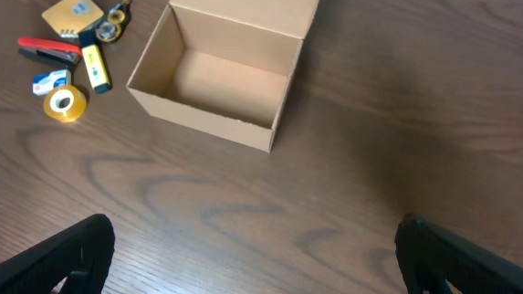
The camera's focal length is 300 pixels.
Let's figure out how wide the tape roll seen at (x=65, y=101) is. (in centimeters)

Roughly 5.4 cm

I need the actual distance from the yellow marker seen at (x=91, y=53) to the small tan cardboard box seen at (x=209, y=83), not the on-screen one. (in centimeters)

Roughly 19.7 cm

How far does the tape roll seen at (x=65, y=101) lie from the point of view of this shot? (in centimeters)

Roughly 46.3 cm

